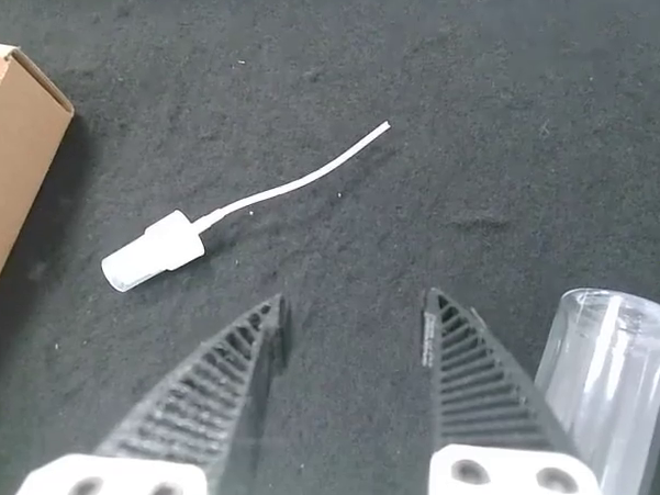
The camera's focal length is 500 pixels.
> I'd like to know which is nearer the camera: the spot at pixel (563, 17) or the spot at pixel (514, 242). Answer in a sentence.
Between the spot at pixel (514, 242) and the spot at pixel (563, 17), the nearer to the camera turns out to be the spot at pixel (514, 242).
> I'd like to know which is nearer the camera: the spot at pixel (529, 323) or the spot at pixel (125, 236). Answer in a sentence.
Between the spot at pixel (125, 236) and the spot at pixel (529, 323), the nearer to the camera turns out to be the spot at pixel (529, 323).
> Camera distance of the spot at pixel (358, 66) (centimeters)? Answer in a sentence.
In camera coordinates, the spot at pixel (358, 66) has a depth of 28.5 cm.
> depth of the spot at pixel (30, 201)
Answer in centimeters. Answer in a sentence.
The distance from the camera to the spot at pixel (30, 201) is 27.3 cm.
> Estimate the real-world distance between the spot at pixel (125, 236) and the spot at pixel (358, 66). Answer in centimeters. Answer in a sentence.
As the crow flies, the spot at pixel (125, 236) to the spot at pixel (358, 66) is 16.0 cm.
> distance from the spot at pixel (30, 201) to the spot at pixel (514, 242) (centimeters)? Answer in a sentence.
The distance of the spot at pixel (30, 201) from the spot at pixel (514, 242) is about 25.6 cm.
